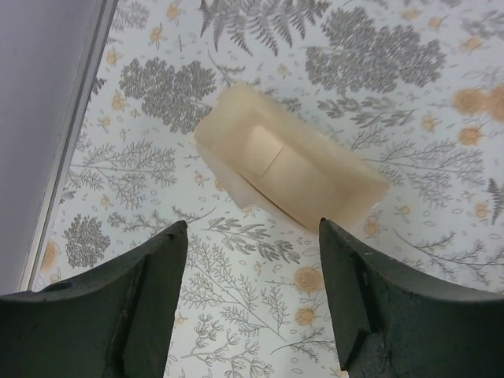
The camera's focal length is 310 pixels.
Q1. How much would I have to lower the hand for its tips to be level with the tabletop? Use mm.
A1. Approximately 198 millimetres.

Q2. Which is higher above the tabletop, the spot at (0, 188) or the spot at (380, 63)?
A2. The spot at (0, 188).

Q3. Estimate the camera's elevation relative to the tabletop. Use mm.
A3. Approximately 347 millimetres.

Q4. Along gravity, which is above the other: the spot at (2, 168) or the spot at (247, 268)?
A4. The spot at (2, 168).

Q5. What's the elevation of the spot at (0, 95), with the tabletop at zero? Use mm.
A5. Approximately 50 millimetres.

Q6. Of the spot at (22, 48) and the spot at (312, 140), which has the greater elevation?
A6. The spot at (312, 140).

